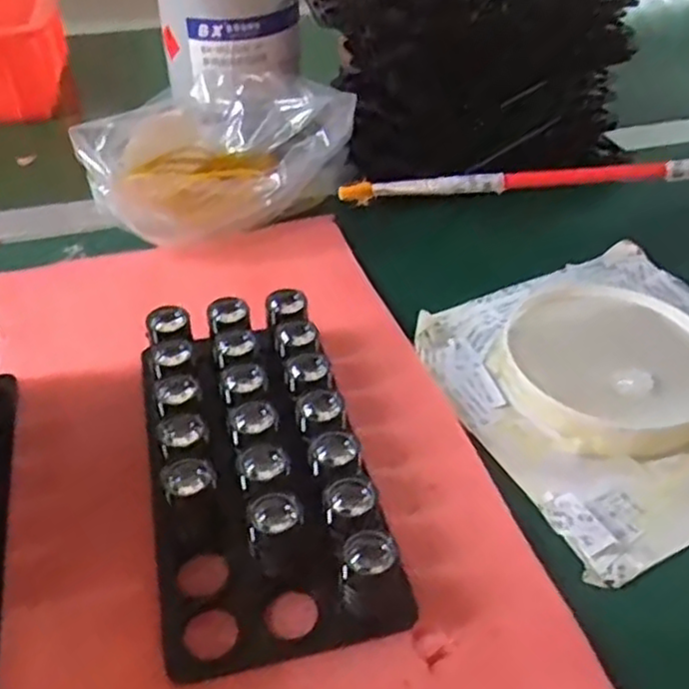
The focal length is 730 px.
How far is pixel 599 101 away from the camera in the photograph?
0.589 m

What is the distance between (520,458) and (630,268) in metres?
0.193

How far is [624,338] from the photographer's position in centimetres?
42.5

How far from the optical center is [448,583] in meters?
0.304

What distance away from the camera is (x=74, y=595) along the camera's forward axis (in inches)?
11.77

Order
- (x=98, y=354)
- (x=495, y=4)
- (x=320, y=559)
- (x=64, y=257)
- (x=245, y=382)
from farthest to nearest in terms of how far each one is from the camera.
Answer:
(x=64, y=257) → (x=495, y=4) → (x=98, y=354) → (x=245, y=382) → (x=320, y=559)

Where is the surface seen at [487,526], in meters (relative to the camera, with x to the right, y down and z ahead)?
(0.064, 0.082, 0.326)

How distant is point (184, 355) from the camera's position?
1.185 feet

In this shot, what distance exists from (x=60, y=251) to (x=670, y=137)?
67.2 centimetres

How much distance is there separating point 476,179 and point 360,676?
0.636 feet

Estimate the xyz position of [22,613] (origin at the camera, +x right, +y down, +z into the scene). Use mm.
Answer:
(-130, 109, 293)

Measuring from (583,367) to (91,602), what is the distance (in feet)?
0.912

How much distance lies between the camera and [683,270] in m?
0.468

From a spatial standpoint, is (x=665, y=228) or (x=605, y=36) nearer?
(x=665, y=228)

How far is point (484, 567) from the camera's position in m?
0.308

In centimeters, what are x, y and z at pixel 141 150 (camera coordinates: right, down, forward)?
(-14.0, -13.4, 50.1)

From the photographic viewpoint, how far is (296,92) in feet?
1.631

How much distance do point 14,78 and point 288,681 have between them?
0.596 metres

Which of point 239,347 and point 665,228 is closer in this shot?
point 239,347

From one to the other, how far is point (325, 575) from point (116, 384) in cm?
16.4

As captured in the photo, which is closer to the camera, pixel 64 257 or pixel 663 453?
pixel 663 453

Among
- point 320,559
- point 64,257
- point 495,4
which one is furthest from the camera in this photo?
point 64,257

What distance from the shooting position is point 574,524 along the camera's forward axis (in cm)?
33.0
